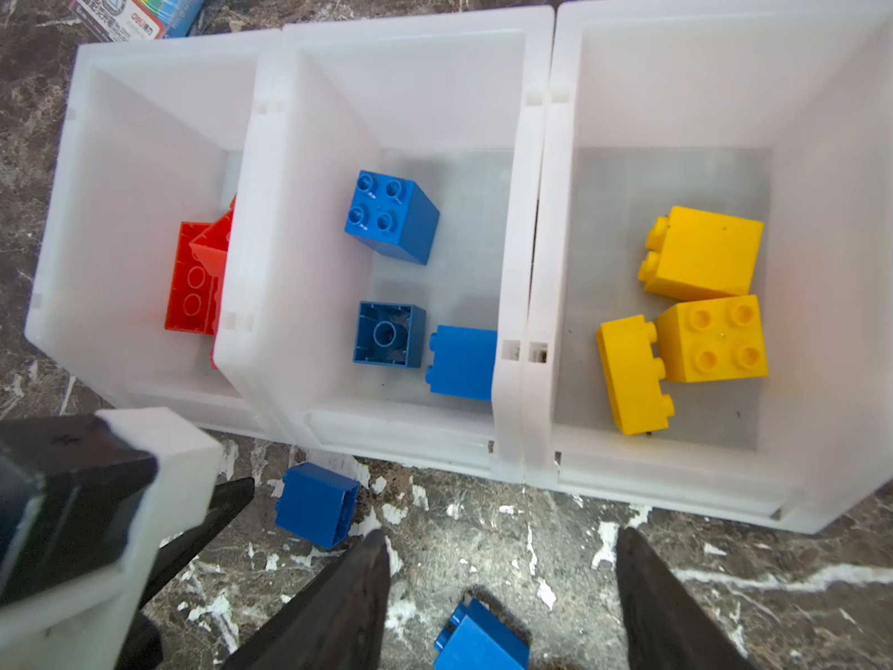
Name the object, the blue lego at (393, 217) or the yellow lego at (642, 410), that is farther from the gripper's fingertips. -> blue lego
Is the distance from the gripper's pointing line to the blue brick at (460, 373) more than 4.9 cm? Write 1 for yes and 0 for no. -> 0
